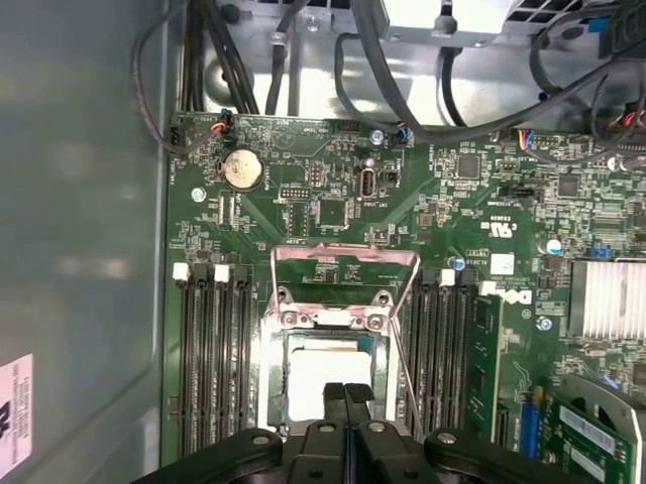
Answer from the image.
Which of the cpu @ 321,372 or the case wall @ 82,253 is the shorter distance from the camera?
The nearer one is the case wall.
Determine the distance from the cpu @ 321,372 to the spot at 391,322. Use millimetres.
Somewhere around 47 mm.
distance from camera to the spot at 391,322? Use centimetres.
It's roughly 22.3 cm from the lens.
